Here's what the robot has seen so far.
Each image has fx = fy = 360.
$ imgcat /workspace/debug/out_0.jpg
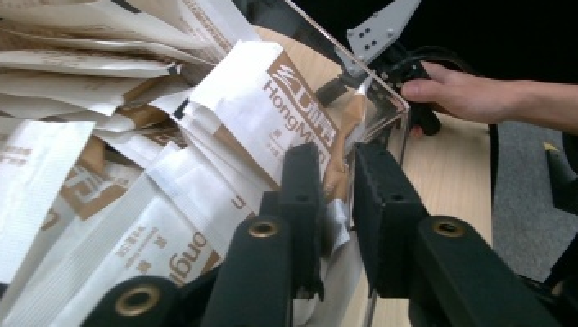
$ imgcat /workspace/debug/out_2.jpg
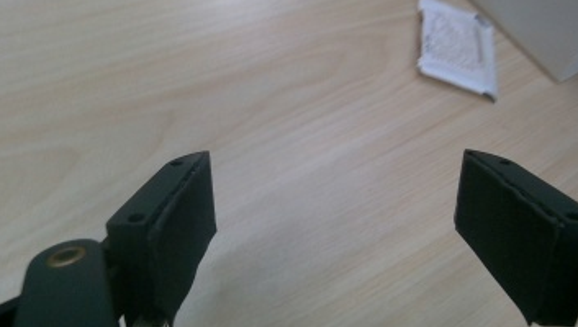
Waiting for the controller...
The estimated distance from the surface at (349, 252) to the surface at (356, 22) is 136 mm.
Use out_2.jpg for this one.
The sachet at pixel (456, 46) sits 205 mm from the camera.
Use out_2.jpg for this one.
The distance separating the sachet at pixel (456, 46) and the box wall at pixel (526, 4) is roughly 45 mm.
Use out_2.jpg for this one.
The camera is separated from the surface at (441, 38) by 206 mm.
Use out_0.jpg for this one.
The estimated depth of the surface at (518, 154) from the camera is 1325 mm.
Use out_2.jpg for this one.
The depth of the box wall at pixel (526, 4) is 196 mm.
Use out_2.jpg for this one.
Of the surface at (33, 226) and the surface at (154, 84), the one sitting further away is the surface at (154, 84).
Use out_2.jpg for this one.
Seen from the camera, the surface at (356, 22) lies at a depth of 208 mm.
